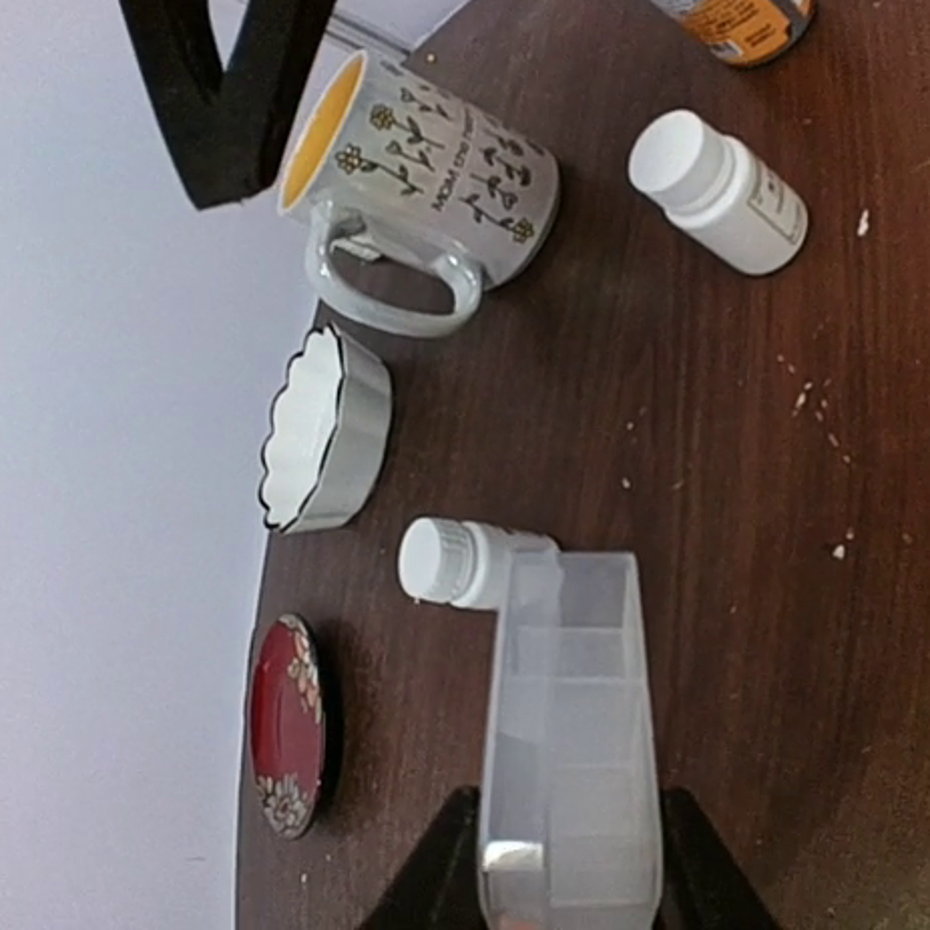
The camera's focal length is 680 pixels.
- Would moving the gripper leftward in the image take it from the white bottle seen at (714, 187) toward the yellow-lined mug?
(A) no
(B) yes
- B
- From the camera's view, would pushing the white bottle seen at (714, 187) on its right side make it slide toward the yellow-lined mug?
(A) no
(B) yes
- B
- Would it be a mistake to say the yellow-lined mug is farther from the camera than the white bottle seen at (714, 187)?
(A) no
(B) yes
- A
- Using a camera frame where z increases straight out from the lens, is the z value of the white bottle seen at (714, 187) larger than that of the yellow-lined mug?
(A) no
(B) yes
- A
